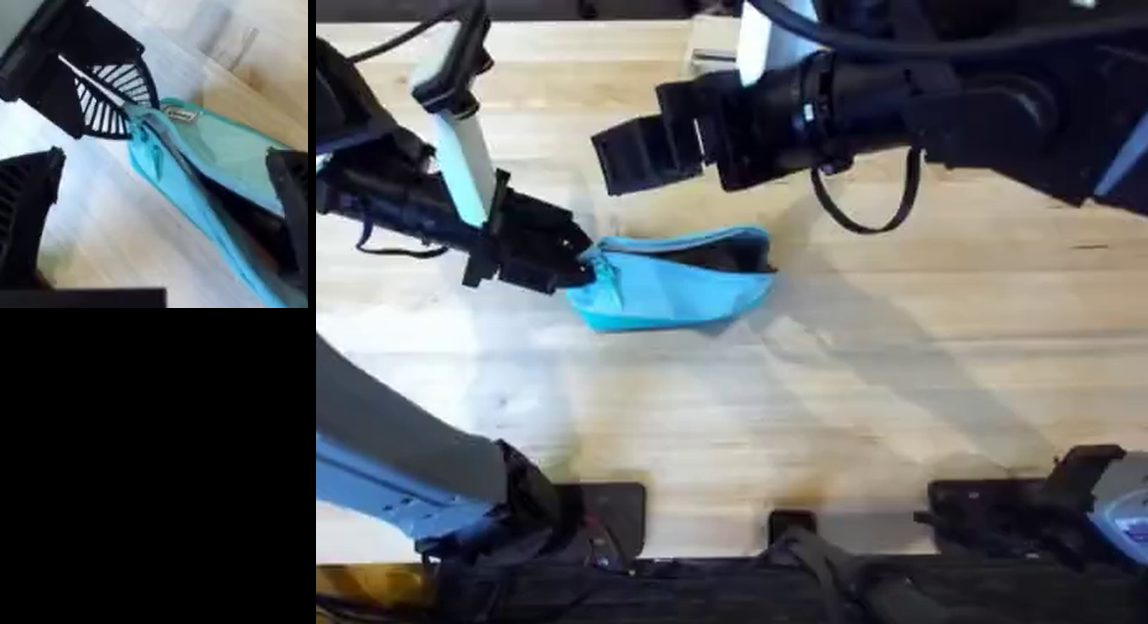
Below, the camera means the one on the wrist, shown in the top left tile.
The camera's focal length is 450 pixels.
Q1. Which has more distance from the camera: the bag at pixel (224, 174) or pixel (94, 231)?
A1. pixel (94, 231)

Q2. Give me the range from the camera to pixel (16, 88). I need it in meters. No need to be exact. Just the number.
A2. 0.31

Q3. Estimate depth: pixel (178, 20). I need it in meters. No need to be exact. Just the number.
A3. 0.45

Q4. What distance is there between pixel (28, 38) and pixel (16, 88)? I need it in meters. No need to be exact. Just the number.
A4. 0.03

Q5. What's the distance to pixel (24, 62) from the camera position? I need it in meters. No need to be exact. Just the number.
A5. 0.31

